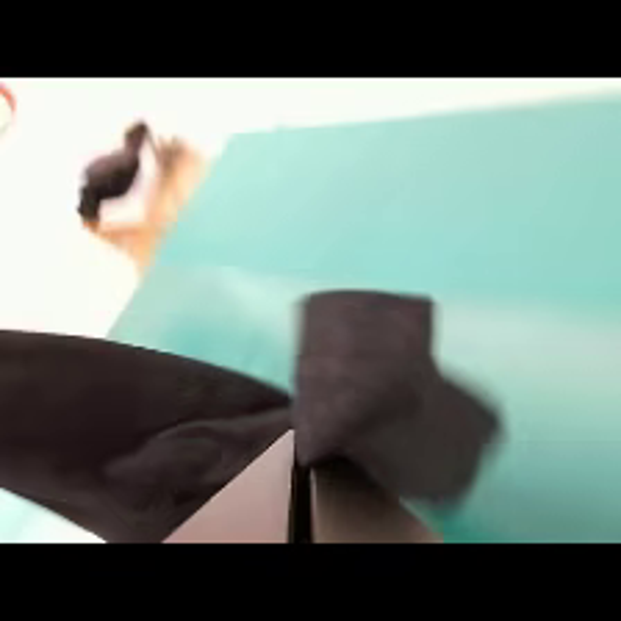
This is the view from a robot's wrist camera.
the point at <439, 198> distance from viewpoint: 0.555 meters
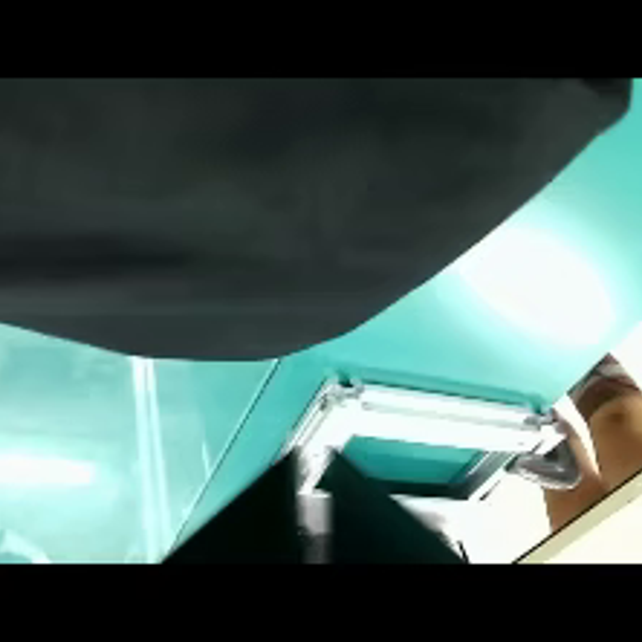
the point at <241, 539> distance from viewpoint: 0.112 meters
